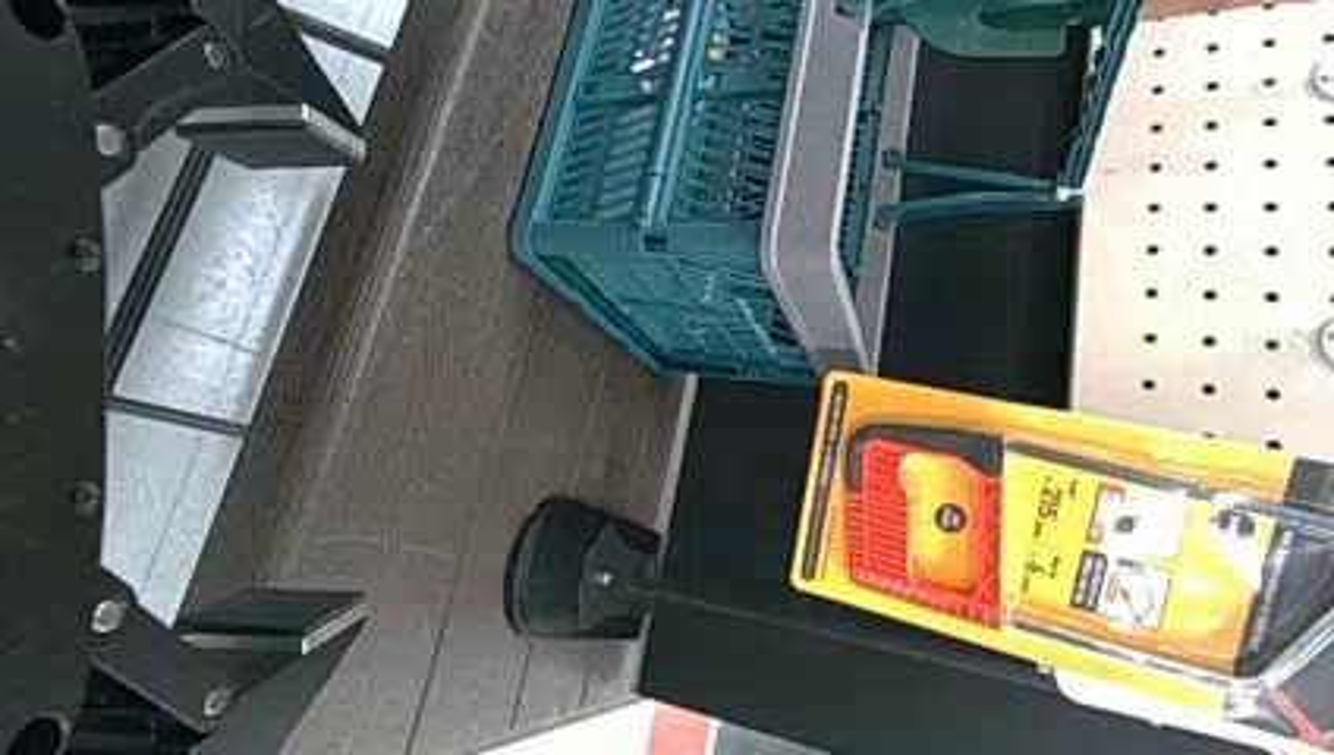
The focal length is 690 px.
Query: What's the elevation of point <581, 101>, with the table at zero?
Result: about 19 millimetres
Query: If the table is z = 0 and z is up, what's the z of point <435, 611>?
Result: about 0 millimetres
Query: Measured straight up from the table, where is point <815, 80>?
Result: about 137 millimetres
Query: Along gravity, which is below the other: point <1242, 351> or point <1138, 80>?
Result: point <1138, 80>
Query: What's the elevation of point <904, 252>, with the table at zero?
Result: about 155 millimetres
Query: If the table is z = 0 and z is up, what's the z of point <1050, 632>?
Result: about 251 millimetres
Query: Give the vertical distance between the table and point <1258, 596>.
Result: about 326 millimetres
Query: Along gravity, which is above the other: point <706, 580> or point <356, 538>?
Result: point <706, 580>
